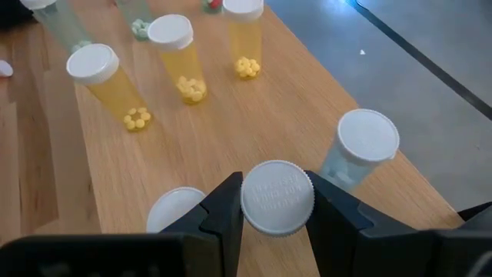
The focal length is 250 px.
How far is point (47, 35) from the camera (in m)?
0.48
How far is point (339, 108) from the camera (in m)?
0.19
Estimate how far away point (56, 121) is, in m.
0.38
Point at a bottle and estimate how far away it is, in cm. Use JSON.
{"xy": [171, 38], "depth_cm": 14.5}
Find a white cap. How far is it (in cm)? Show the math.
Position in the image: (277, 191)
Edge pixels: (277, 160), (277, 235)
Apparent size = 235 − 160 = 75 px
True size ≈ 2.6 cm
Distance = focal length × true size ÷ apparent size = 250 × 2.6 ÷ 75 = 8.7 cm
